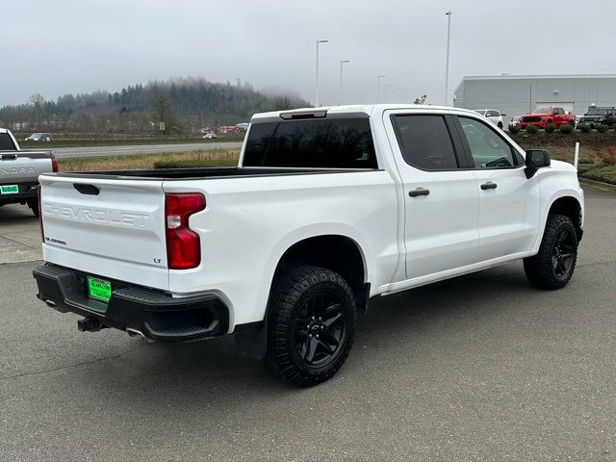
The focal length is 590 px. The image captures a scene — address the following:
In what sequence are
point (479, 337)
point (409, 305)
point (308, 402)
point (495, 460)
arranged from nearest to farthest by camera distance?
1. point (495, 460)
2. point (308, 402)
3. point (479, 337)
4. point (409, 305)

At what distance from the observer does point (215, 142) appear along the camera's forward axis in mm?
55438

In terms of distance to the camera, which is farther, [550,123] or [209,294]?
[550,123]

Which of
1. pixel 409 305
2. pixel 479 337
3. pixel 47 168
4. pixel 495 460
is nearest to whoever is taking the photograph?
pixel 495 460

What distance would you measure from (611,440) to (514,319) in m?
2.19

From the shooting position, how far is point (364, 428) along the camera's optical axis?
11.2ft

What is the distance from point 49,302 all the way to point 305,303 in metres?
1.78

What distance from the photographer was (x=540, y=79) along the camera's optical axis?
7869cm

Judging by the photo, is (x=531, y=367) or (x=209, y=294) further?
(x=531, y=367)

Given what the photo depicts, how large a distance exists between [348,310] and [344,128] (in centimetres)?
151

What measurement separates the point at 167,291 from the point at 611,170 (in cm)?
1974

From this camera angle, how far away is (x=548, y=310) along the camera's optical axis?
562cm

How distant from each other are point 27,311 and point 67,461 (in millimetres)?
3012

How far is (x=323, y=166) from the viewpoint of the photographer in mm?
4918

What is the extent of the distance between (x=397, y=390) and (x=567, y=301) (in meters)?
2.82

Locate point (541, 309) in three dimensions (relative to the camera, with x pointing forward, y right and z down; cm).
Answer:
(566, 223, 75)

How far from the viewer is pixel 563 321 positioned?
5262 mm

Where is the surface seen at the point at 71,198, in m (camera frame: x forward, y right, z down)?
(3.89, -1.55, -0.21)

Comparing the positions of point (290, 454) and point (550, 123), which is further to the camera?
point (550, 123)

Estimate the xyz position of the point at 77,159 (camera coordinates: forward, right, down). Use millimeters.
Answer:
(24312, -9446, -2938)

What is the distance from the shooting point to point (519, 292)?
6289 millimetres

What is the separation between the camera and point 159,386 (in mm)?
4074

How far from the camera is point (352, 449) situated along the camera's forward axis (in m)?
3.20
